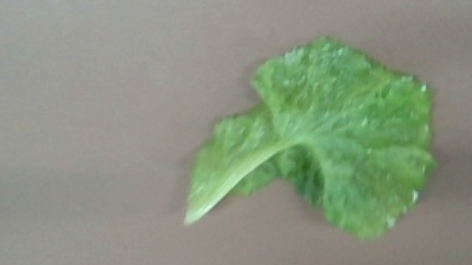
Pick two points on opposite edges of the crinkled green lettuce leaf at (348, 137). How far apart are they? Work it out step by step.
Real span ≈ 14.4 cm
Endpoints: (214, 127), (430, 144)
Apparent span = √((430 - 214)² + (144 - 127)²) = 217 px
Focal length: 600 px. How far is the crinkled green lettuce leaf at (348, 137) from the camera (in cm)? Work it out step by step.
Depth = focal length · real span / apparent span = 600 · 14.4 / 217 = 39.8 cm
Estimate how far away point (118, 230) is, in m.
0.416
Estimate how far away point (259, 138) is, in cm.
39.1
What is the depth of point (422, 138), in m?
0.393
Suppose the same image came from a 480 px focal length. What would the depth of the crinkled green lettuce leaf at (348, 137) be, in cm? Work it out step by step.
Depth = focal length · real span / apparent span = 480 · 14.4 / 217 = 31.9 cm
